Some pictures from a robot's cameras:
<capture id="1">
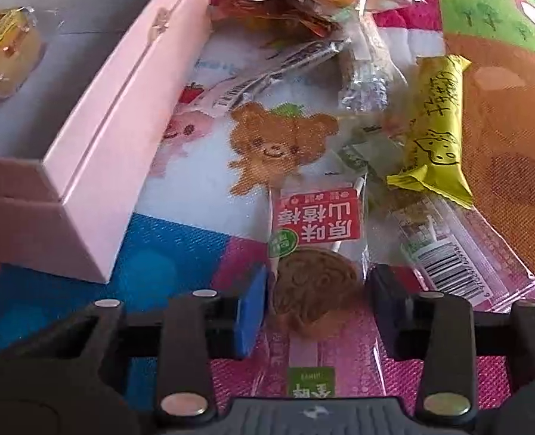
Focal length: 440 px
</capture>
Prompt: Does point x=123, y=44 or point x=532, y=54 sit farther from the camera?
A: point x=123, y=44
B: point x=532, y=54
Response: B

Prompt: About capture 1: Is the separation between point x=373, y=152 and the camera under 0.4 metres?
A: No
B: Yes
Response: B

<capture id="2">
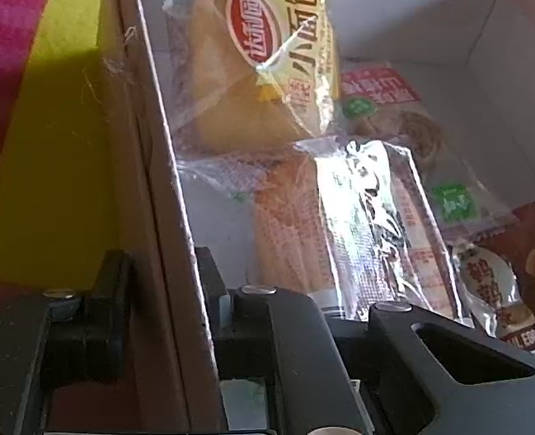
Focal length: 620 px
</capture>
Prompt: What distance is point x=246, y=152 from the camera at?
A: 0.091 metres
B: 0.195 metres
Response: B

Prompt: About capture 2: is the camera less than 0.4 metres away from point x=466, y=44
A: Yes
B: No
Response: A

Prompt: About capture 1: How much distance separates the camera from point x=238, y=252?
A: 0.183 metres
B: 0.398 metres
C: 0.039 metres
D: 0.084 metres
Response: A

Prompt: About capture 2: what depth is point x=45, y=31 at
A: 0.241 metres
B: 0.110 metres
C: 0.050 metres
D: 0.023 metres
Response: A

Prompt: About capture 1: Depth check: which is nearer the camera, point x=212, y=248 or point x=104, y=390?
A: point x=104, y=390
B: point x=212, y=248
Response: A

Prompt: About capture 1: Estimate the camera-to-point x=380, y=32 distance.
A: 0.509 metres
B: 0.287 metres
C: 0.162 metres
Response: B

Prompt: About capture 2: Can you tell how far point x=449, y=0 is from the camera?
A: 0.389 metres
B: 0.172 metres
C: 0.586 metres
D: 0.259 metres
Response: D

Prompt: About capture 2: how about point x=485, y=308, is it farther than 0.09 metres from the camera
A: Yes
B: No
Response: A

